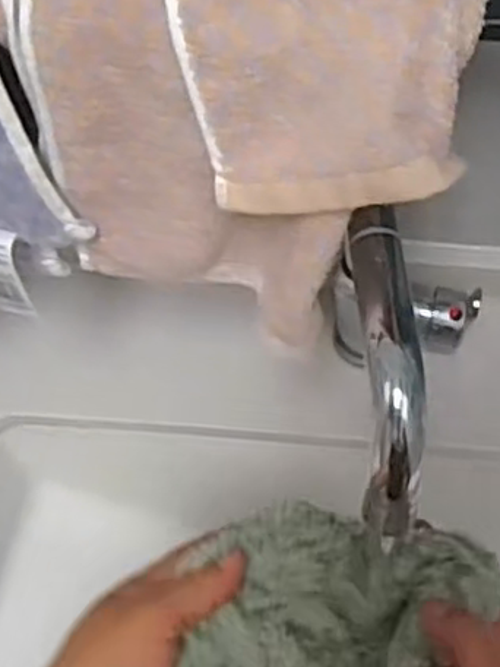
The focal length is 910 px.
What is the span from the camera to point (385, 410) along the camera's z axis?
0.356 m

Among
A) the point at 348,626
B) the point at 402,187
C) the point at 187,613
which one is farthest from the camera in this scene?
the point at 348,626

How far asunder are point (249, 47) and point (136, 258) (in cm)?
14.6

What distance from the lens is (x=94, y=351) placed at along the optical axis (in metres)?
0.681

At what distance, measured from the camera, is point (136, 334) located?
0.689m

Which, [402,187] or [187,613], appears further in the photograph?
[187,613]

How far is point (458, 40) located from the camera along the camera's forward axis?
1.009 ft

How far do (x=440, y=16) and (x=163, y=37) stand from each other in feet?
0.334

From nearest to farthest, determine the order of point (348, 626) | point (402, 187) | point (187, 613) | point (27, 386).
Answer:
1. point (402, 187)
2. point (187, 613)
3. point (348, 626)
4. point (27, 386)

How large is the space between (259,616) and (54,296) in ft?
0.964

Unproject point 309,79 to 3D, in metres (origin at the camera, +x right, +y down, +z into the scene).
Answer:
(0.021, -0.091, 0.319)

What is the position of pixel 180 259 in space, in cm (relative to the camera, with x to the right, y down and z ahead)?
(-3.2, -3.5, 42.8)

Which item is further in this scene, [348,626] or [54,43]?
[348,626]

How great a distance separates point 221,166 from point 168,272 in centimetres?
9.8

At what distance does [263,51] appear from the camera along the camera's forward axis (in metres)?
0.319

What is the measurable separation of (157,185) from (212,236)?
3.6 centimetres

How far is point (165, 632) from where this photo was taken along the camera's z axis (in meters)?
0.419

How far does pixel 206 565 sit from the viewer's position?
1.476ft

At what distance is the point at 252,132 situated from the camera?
1.123ft

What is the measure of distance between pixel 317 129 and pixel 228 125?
0.037 metres

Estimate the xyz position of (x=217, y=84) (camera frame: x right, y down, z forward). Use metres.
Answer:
(-0.012, -0.093, 0.331)

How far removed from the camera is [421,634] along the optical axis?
44.6 cm
